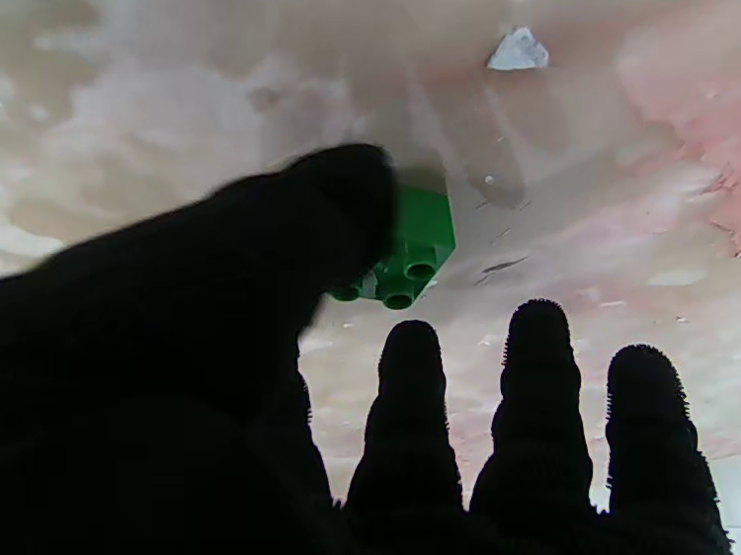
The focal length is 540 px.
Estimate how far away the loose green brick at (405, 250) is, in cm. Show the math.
Real span: about 3.7 cm
Edges: (375, 299), (441, 194)
Apparent span = sqrt((441 - 375)^2 + (299 - 194)^2) = 124 px
Distance from the camera = focal length * real span / apparent span = 540 * 3.7 / 124 = 16.1 cm
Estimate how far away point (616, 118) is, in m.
0.15
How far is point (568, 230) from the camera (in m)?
0.18
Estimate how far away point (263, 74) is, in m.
0.13
